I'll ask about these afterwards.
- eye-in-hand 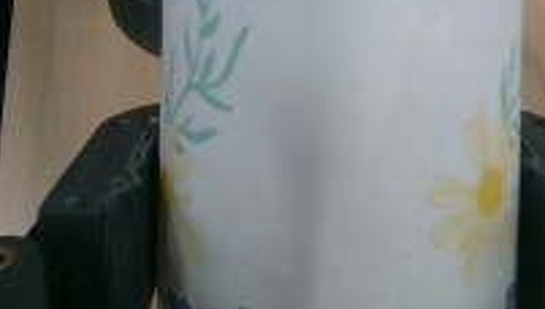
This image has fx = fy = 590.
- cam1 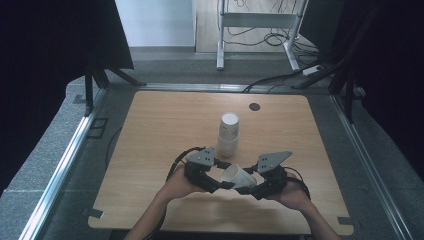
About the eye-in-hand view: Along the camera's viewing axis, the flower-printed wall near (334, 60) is 7 centimeters out.
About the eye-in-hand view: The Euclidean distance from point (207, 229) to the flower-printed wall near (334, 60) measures 3 centimeters.
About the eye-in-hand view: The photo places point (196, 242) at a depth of 8 centimeters.
